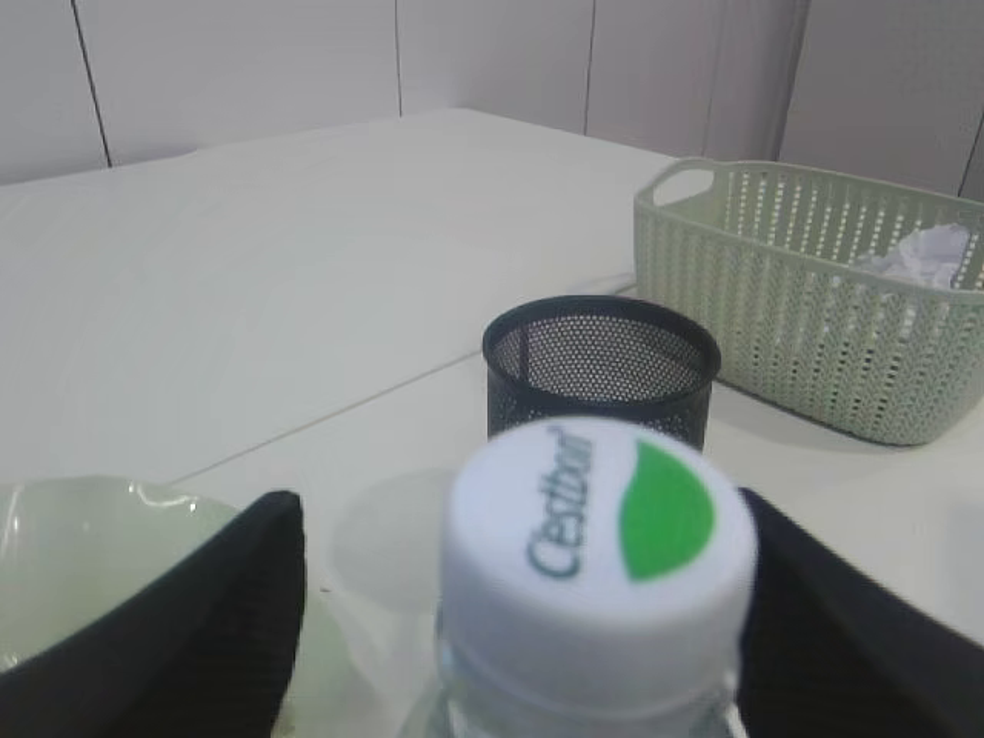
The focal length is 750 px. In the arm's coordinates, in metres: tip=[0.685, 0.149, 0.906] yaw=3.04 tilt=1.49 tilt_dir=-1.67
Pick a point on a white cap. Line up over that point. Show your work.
White cap: pixel (597, 551)
Going straight down, the gripper lands: below the image
Gap right in the image ≈ 0.007 m
Gap up in the image ≈ -0.033 m (measured in the arm's xy plane; from this camera angle, the point appears above the landing spot)
Image right, in the arm's axes = (cos(yaw), sin(yaw)) = (cos(3.04), sin(3.04)) = (-0.995, 0.101)
Image up, in the arm's axes = (-sin(yaw), cos(yaw)) = (-0.101, -0.995)
Move = gap right × image right + gap up × image up = 0.007 × (-0.995, 0.101) + (-0.033) × (-0.101, -0.995) = (-0.004, 0.034) m
New position = tip + move = (0.685, 0.149) + (-0.004, 0.034) = (0.681, 0.183) m
Distance to move = √((-0.004)² + 0.034²) = 0.034 m
Lined up to begin with (within 0.02 m)? 0.034 ≥ 0.02, so no
